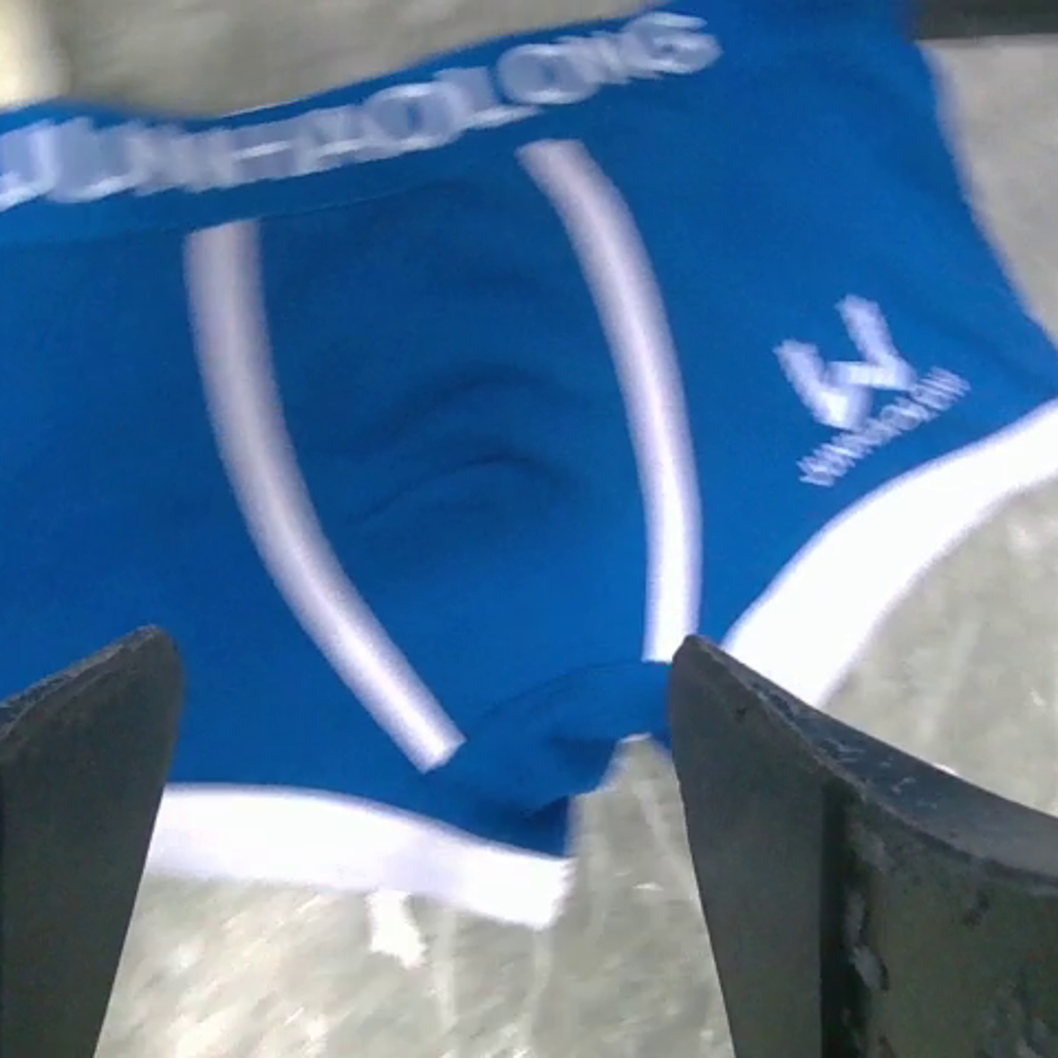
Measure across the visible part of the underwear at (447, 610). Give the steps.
Physical size ≈ 21.7 cm
Endpoints: (383, 78), (484, 914)
Size in pixels = √((484 − 383)² + (914 − 78)²) = 842 px
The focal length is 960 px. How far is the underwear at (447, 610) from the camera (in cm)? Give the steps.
Distance = focal length × physical size ÷ size in pixels = 960 × 21.7 ÷ 842 = 24.7 cm
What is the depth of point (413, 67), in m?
0.25
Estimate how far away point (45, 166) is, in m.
0.21
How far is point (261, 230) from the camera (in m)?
0.24
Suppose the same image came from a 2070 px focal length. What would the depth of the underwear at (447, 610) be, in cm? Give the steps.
Distance = focal length × physical size ÷ size in pixels = 2070 × 21.7 ÷ 842 = 53.3 cm
